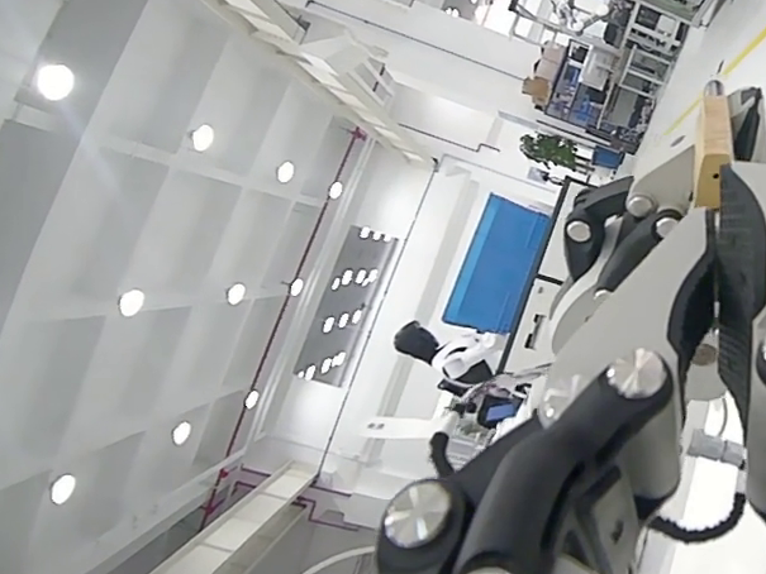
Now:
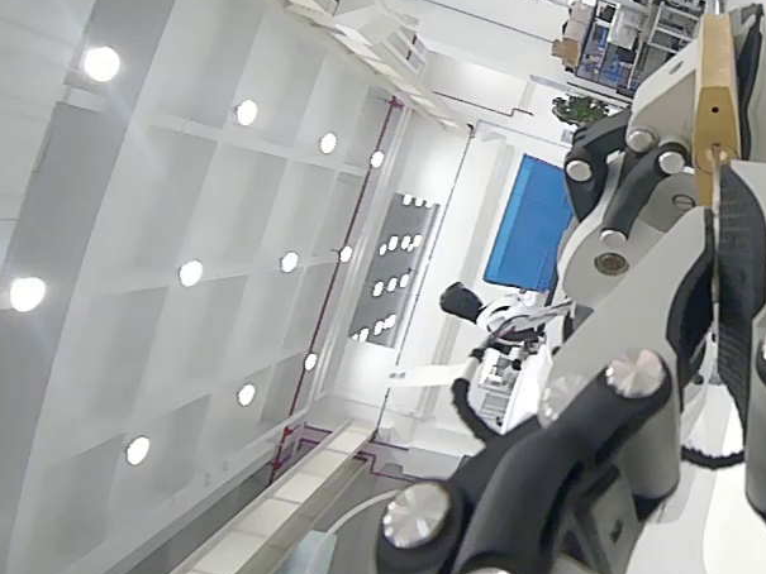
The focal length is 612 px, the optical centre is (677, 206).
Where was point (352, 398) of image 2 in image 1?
[294, 440]
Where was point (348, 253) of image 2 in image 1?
[299, 286]
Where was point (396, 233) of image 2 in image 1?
[351, 267]
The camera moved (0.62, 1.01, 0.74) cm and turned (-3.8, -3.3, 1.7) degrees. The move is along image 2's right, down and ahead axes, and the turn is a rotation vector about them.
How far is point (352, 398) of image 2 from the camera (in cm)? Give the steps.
Same point in image 1: (294, 440)
Lens distortion: too large to triangulate
Estimated depth: about 569.4 cm
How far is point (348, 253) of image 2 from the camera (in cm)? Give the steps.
Same point in image 1: (299, 286)
Lens distortion: too large to triangulate
Estimated depth: about 586.2 cm
